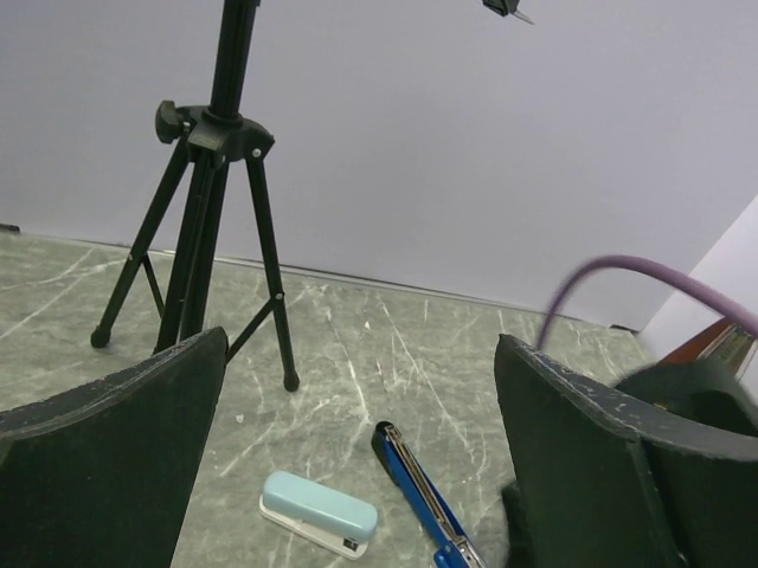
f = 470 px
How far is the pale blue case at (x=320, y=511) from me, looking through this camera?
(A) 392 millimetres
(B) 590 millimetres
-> A
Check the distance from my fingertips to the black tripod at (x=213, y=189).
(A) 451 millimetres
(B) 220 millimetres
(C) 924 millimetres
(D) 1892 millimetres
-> B
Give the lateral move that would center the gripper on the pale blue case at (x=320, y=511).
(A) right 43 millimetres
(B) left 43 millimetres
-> B
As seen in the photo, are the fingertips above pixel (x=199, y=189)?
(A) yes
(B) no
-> B
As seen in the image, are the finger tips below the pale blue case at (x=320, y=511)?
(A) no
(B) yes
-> A
